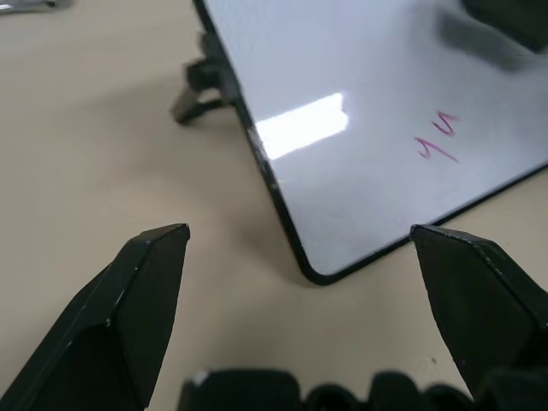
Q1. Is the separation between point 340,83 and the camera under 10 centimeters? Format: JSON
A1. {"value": false}

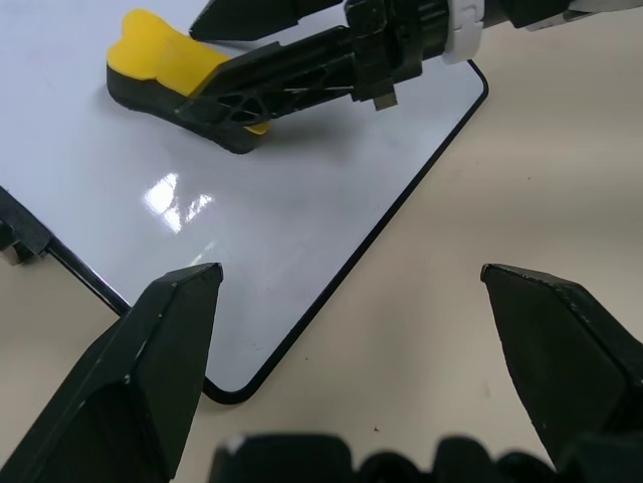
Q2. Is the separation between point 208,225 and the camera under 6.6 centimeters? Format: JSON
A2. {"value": false}

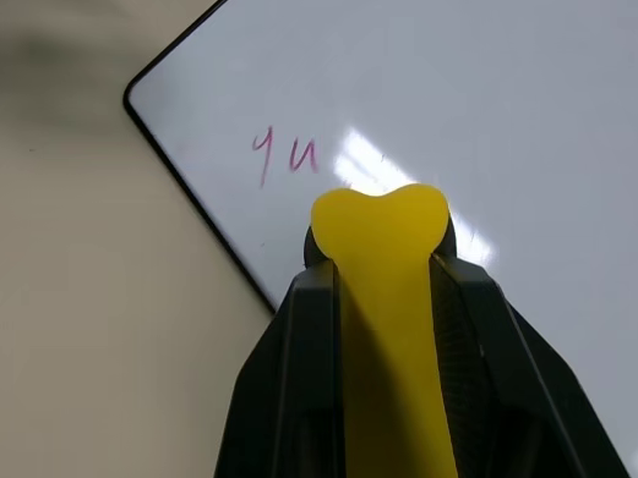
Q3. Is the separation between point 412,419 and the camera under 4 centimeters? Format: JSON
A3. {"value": false}

